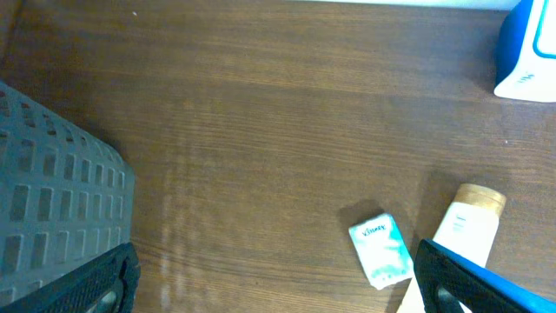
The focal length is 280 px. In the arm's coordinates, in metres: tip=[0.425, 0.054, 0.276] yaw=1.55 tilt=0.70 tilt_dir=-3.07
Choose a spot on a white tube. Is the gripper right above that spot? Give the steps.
White tube: at (466, 233)
Spot straight below the gripper: (296, 234)
Offset right in the image: about 0.195 m
Offset up in the image: about 0.003 m
Image right, in the arm's axes = (cos(yaw), sin(yaw)) = (cos(1.55), sin(1.55)) = (0.021, 1.000)
Image up, in the arm's axes = (-sin(yaw), cos(yaw)) = (-1.000, 0.021)
Move = offset right * image right + offset up * image up = 0.195 * (0.021, 1.000) + 0.003 * (-1.000, 0.021) = (0.001, 0.195) m
Target = tip + move = (0.425, 0.054) + (0.001, 0.195) = (0.426, 0.249) m
Length of the move = sqrt(0.001^2 + 0.195^2) = 0.195 m
Lined up (within 0.02 m)? 0.195 >= 0.02, so no
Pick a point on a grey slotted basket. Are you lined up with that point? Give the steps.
Grey slotted basket: at (68, 179)
Spot straight below the gripper: (296, 234)
Offset right in the image: about -0.209 m
Offset up in the image: about 0.052 m
Image right, in the arm's axes = (cos(yaw), sin(yaw)) = (cos(1.55), sin(1.55)) = (0.021, 1.000)
Image up, in the arm's axes = (-sin(yaw), cos(yaw)) = (-1.000, 0.021)
Move = offset right * image right + offset up * image up = -0.209 * (0.021, 1.000) + 0.052 * (-1.000, 0.021) = (-0.056, -0.208) m
Target = tip + move = (0.425, 0.054) + (-0.056, -0.208) = (0.369, -0.154) m
Length of the move = sqrt((-0.056)^2 + (-0.208)^2) = 0.215 m
Lined up (within 0.02 m)? 0.215 >= 0.02, so no
